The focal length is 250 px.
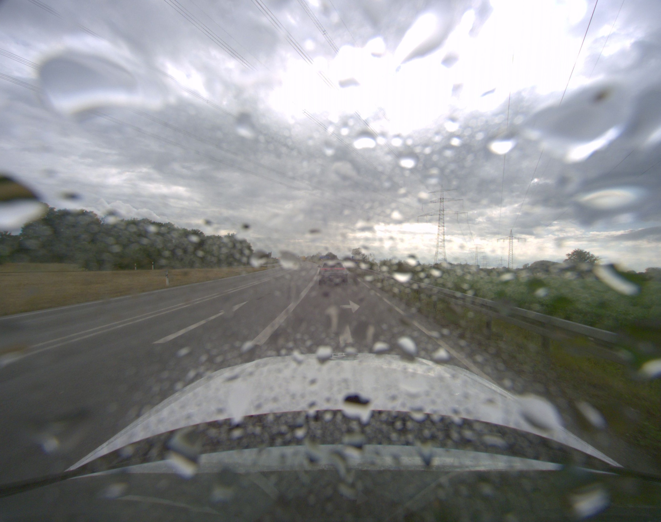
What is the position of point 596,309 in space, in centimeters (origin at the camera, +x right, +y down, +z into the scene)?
(1976, 368, 1868)

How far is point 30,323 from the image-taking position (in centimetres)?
630

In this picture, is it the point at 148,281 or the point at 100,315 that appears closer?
the point at 100,315

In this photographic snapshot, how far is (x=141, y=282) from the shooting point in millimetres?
17691

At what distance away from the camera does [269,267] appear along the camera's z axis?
45.1 meters

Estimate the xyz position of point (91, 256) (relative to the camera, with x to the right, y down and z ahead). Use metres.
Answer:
(-44.24, -0.60, 44.85)

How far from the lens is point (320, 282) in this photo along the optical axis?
548 inches

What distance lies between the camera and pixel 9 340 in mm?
4878

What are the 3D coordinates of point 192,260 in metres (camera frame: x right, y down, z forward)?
(-38.51, 0.34, 66.64)

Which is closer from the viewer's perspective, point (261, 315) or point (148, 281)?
point (261, 315)

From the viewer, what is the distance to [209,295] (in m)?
10.9

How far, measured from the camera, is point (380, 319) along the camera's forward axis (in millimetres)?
6229

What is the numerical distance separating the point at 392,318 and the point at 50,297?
594 inches

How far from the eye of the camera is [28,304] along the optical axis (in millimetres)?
9726

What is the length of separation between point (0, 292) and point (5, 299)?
3.72 metres

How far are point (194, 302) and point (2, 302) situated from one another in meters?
8.06

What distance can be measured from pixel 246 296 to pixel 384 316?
677 centimetres

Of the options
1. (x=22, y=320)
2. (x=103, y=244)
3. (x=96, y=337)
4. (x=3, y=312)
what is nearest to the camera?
(x=96, y=337)

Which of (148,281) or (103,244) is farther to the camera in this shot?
(103,244)

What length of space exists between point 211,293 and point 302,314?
6999mm

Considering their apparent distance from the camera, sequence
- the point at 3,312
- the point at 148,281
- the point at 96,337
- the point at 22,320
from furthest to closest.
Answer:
the point at 148,281, the point at 3,312, the point at 22,320, the point at 96,337

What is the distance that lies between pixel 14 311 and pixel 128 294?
4048 mm

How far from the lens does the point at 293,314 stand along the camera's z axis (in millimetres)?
6945
